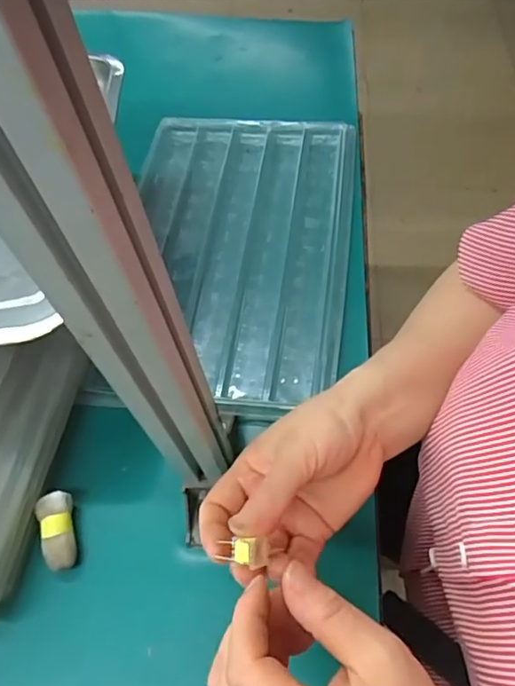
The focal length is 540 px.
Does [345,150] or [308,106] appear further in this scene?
[308,106]

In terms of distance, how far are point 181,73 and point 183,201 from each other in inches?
10.09

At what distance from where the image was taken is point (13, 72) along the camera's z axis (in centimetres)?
20.0

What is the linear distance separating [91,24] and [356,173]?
1.349 feet

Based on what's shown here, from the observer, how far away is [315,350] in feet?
1.431

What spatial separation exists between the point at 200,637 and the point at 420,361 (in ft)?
0.743

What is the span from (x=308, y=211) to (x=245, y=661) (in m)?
0.386

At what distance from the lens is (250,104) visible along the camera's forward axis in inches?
28.68

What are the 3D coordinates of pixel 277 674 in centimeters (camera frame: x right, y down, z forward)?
(0.8, 12.9, 21.3)

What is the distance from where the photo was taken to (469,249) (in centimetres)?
36.2

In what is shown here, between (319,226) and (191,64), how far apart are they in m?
0.321

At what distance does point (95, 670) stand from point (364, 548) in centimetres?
18.8

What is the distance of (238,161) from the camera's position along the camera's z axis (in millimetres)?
539

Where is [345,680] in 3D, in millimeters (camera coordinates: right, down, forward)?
(37, 139, 225)

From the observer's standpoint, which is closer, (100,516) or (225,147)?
(100,516)

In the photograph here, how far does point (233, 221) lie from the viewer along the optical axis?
1.660ft

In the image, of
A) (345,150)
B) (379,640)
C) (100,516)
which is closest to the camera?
(379,640)

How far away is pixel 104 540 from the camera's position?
1.271 feet

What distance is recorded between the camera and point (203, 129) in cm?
56.6

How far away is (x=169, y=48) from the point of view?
2.202 feet

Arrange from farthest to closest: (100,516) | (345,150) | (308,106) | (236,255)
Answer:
(308,106)
(345,150)
(236,255)
(100,516)

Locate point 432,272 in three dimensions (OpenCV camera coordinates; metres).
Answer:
(0.448, -0.180, 1.350)

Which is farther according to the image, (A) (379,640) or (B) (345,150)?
(B) (345,150)
